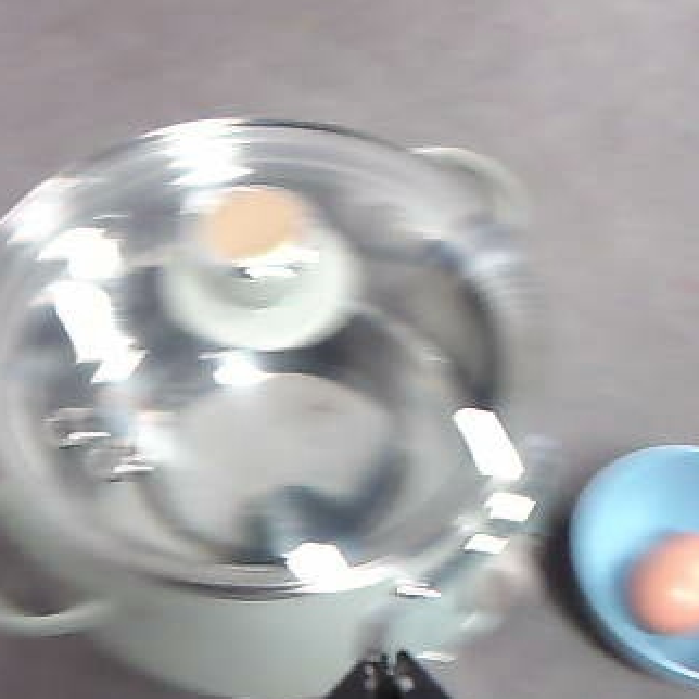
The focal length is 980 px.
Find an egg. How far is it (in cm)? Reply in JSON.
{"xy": [687, 587], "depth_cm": 46.1}
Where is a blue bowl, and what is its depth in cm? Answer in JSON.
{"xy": [667, 489], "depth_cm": 48.9}
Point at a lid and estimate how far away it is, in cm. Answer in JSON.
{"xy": [237, 348], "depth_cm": 38.0}
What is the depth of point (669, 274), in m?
0.61
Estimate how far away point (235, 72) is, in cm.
67.7
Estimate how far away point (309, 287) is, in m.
0.37
